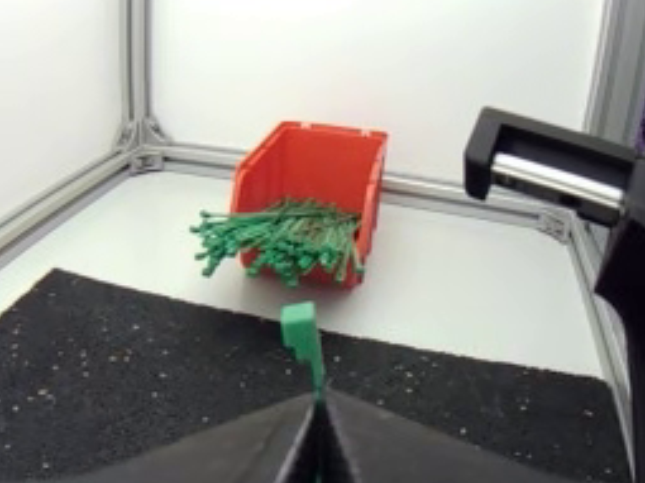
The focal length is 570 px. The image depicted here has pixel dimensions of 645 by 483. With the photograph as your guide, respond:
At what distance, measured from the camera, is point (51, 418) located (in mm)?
398

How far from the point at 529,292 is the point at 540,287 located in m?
0.021

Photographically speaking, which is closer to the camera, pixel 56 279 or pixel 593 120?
pixel 56 279

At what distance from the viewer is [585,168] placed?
5.95 inches

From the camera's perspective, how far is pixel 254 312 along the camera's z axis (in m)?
0.571

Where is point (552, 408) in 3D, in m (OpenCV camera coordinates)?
(0.198, 0.142, 0.449)

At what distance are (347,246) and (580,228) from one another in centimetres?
38.3

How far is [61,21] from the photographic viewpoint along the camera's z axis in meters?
0.685

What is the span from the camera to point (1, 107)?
24.12 inches

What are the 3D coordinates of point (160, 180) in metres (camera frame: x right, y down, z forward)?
(-0.254, -0.096, 0.875)

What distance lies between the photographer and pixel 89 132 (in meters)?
0.814

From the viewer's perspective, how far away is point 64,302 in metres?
0.538

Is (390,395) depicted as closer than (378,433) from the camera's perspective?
No

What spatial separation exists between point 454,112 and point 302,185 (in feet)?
0.828

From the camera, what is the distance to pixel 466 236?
775 millimetres

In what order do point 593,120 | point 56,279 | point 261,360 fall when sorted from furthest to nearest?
1. point 593,120
2. point 56,279
3. point 261,360

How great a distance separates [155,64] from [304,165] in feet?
1.106

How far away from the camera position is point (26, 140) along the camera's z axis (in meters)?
0.674

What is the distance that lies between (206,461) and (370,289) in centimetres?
57.5

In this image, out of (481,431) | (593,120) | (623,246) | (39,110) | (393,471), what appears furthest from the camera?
(593,120)

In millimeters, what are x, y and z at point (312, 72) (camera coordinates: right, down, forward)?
(-15, -254, 834)

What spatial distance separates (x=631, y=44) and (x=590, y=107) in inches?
4.35

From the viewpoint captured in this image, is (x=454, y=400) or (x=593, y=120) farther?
(x=593, y=120)
